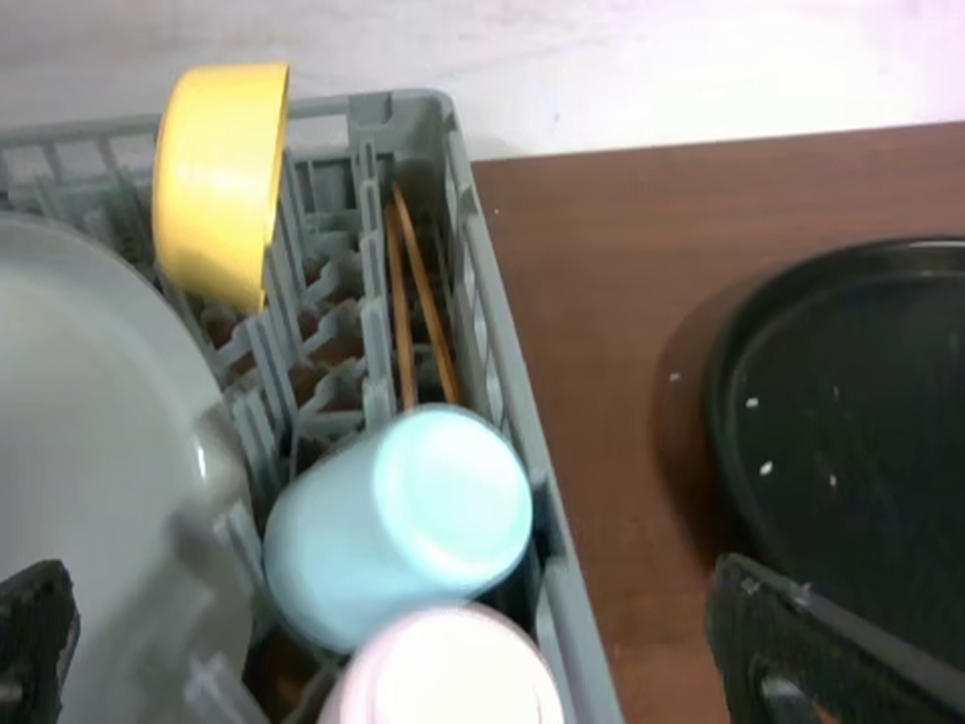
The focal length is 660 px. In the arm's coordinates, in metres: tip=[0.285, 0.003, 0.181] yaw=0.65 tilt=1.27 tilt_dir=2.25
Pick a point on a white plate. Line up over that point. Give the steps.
White plate: pixel (7, 439)
Where the gripper would land: below the image
Gap right in the image ≈ -0.128 m
Gap up in the image ≈ 0.085 m
Image right, in the arm's axes = (cos(yaw), sin(yaw)) = (cos(0.65), sin(0.65)) = (0.796, 0.605)
Image up, in the arm's axes = (-sin(yaw), cos(yaw)) = (-0.605, 0.796)
Move = gap right × image right + gap up × image up = -0.128 × (0.796, 0.605) + 0.085 × (-0.605, 0.796) = (-0.153, -0.010) m
Target = tip + move = (0.285, 0.003) + (-0.153, -0.010) = (0.132, -0.007) m
Length of the move = √((-0.153)² + (-0.010)²) = 0.153 m
Already lined up (within 0.02 m)? 0.153 ≥ 0.02, so no
